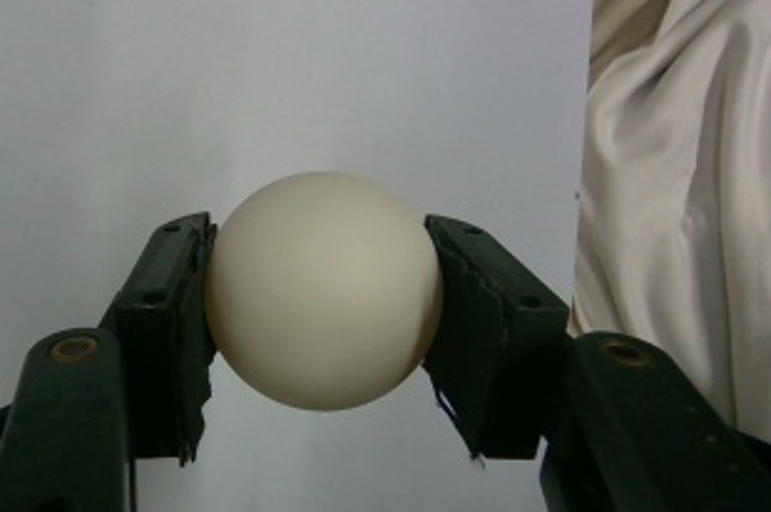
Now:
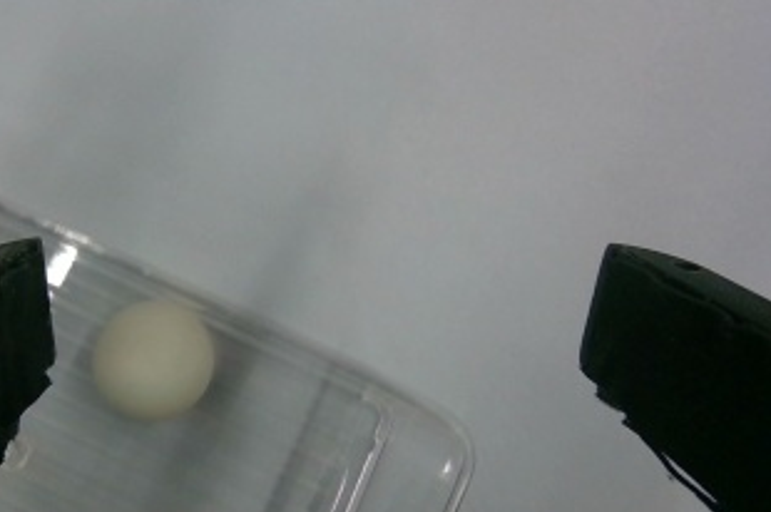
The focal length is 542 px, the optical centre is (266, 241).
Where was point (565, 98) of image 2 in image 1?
[238, 178]
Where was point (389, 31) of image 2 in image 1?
[30, 174]
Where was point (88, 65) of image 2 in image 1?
out of view
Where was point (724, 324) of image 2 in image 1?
on the gripper
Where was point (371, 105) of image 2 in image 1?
[40, 263]
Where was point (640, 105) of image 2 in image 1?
[314, 157]
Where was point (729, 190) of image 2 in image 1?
[421, 212]
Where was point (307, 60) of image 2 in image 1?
out of view
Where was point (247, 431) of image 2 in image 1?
out of view
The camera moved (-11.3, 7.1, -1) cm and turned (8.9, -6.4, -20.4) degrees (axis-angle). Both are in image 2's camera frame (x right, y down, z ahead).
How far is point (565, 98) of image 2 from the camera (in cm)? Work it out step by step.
In image 1: (238, 178)
Lens distortion: small
Corrected for the turn = (238, 178) rotated by (-8.9, 6.4, 20.4) degrees = (306, 266)
Parallax in x = 306 - 565 = -259 px
Pixels from centre = 306 - 266 = 40 px
Depth = (focal length * move right - pixels from centre * move ahead) / parallax = (542 * (-11.3) - 40 * (-1)) / (-259) = (-6124.6 - (-40)) / (-259) = -6084.6 / (-259) = 23.5 cm
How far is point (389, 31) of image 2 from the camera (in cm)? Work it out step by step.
In image 1: (30, 174)
Lens distortion: small
Corrected for the turn = (30, 174) rotated by (-8.9, 6.4, 20.4) degrees = (122, 194)
Parallax in x = 122 - 389 = -267 px
Pixels from centre = 122 - 266 = -144 px
Depth = (focal length * move right - pixels from centre * move ahead) / parallax = (542 * (-11.3) - (-144) * (-1)) / (-267) = (-6124.6 - 144) / (-267) = -6268.6 / (-267) = 23.5 cm
